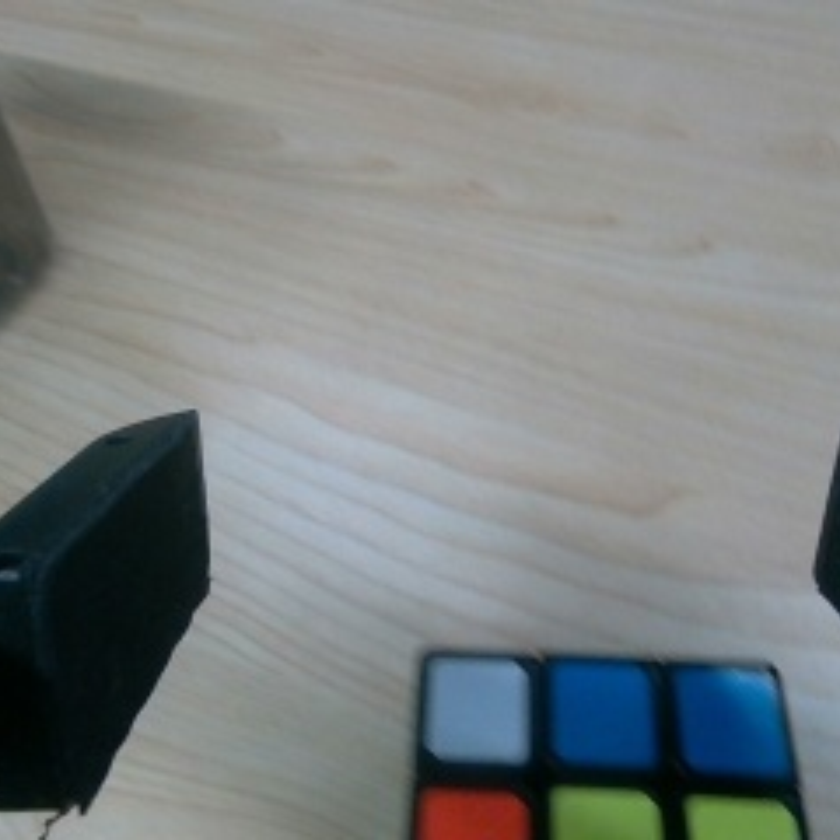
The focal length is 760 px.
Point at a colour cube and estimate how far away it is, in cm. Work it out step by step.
Pixel: (579, 747)
Edge pixels: (418, 745), (789, 745)
Apparent span = 789 - 418 = 371 px
Physical span: about 5.4 cm
Depth = focal length * physical span / apparent span = 760 * 5.4 / 371 = 11.1 cm
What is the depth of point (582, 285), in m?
0.244
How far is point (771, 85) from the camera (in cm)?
30.4
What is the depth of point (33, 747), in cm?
6.3
